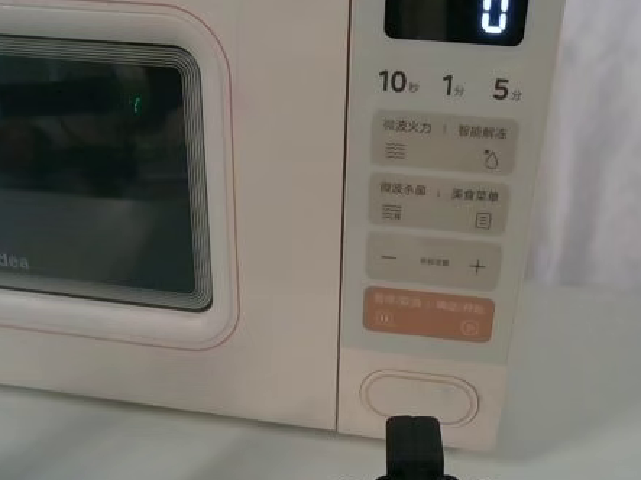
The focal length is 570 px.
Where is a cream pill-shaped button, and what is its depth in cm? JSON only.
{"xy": [392, 393], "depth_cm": 27.6}
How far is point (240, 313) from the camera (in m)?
0.272
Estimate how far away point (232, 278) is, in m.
0.267
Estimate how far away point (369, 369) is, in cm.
27.3
